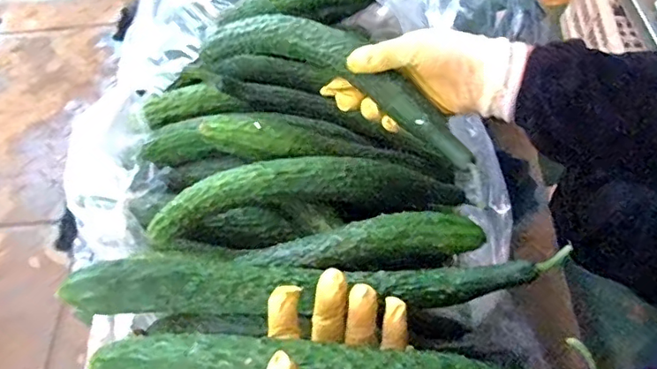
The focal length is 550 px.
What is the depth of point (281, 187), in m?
0.478
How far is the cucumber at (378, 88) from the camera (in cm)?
48.2
